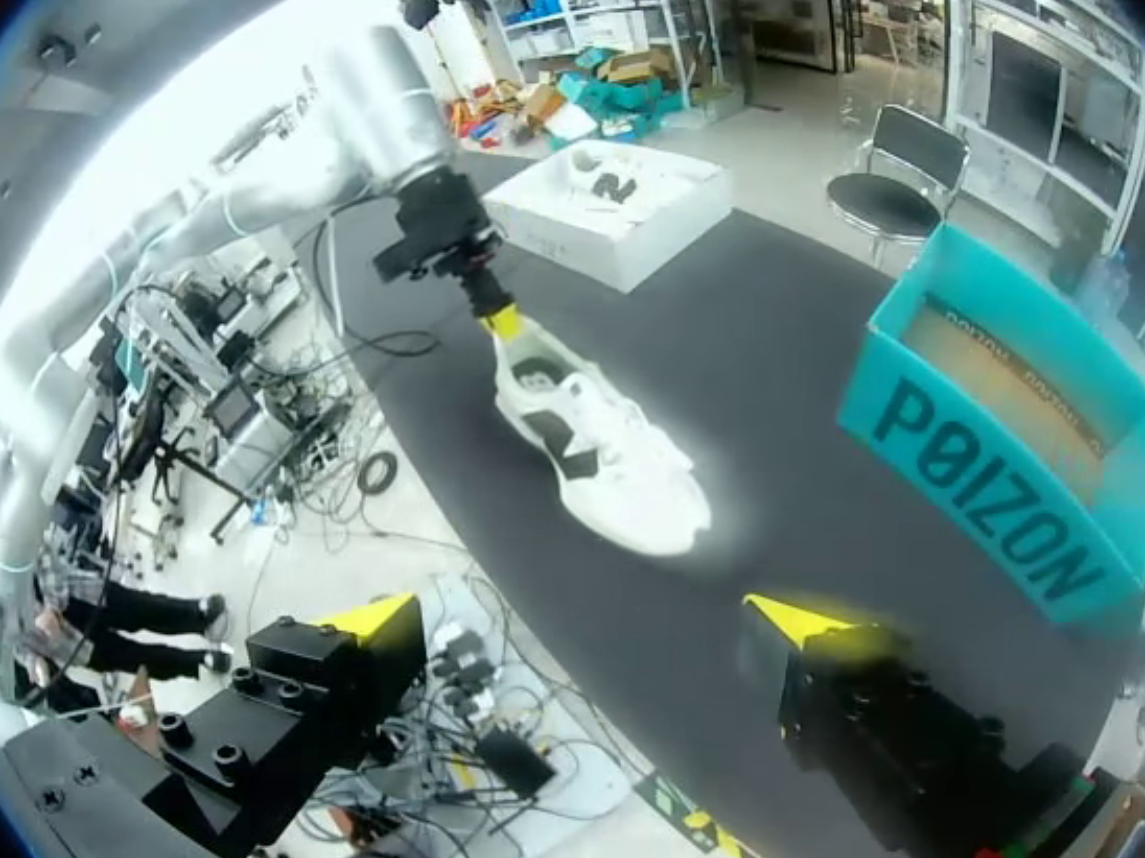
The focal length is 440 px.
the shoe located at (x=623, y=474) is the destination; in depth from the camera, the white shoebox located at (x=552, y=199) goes closer
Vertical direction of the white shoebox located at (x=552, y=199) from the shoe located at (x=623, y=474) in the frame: up
